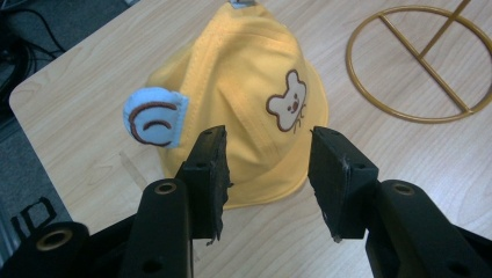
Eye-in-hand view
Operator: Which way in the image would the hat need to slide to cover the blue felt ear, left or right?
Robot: left
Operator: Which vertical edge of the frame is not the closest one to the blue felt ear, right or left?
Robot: right
